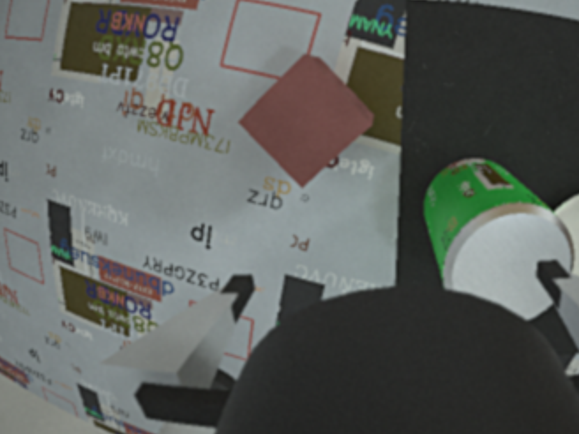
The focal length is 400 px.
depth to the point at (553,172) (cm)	25.2
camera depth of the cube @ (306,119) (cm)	22.7
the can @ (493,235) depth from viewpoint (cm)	17.3
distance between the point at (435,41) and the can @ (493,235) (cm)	14.9
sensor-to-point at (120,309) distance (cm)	39.2
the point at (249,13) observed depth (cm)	26.6
